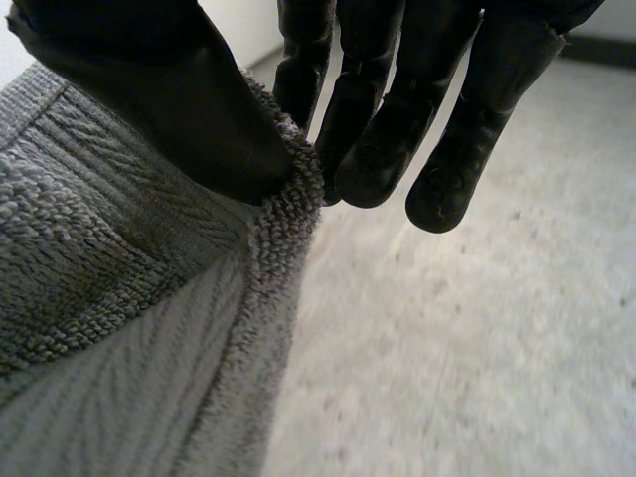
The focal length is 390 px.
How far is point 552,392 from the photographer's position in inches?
19.57

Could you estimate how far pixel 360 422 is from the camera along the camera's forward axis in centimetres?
48.8

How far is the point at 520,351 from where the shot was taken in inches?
21.15

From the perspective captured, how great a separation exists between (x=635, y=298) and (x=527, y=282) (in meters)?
0.15

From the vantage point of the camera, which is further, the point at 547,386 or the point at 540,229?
the point at 540,229

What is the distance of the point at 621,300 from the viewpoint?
0.58 meters

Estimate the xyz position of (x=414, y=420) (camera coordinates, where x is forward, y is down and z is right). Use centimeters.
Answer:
(48.4, 23.1, 12.5)

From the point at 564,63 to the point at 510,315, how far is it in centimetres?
90.6

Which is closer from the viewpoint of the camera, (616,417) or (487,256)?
(616,417)

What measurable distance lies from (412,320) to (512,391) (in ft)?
0.51

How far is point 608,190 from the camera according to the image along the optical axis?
29.06 inches

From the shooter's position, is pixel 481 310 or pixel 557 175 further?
pixel 557 175

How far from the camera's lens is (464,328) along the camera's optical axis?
22.32 inches

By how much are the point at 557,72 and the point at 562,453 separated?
101.1 centimetres

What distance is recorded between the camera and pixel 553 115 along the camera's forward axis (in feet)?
3.03

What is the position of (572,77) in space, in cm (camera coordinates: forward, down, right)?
(104.3, -42.6, 69.5)

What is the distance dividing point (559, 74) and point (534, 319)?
82.3 cm

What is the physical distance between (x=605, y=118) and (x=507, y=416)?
0.78 meters

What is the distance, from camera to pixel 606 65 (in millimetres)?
1066

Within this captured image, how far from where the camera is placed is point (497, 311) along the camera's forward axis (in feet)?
1.91

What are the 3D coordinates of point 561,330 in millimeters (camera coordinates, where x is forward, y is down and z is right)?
(554, 136, 353)
